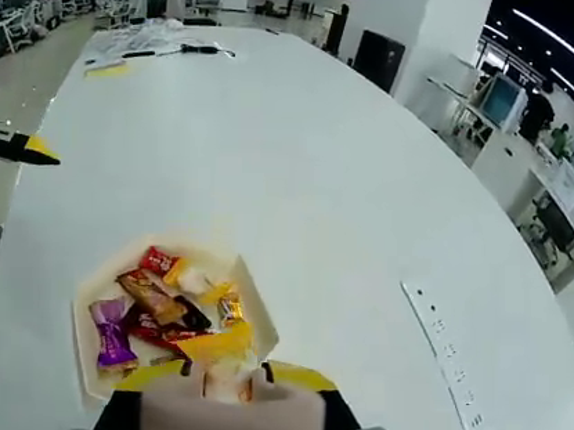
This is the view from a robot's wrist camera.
Input: The surface at (336, 25): more than 600 centimeters from the lens or not? Answer yes or no.
Output: no
Input: In this picture, how far from the camera is the surface at (67, 159) (cm)? Answer in a sentence.
Output: The surface at (67, 159) lies at roughly 40.7 centimeters from the camera.
Input: Which has the lower depth value, the surface at (82, 17) or the surface at (183, 281)? Answer in a sentence.
Output: Between the surface at (82, 17) and the surface at (183, 281), the one closer to the camera is the surface at (183, 281).
Input: Quick one: the surface at (161, 61) or the surface at (291, 382), which is farther out from the camera? Answer in a sentence.
Output: Looking at the surface at (291, 382) and the surface at (161, 61), the one further back is the surface at (161, 61).
Input: Say how far the surface at (461, 350) is from the surface at (183, 281). Report lengths in cm. Answer in a sentence.
Output: The surface at (183, 281) lies at a distance from the surface at (461, 350) of about 41.8 centimeters.
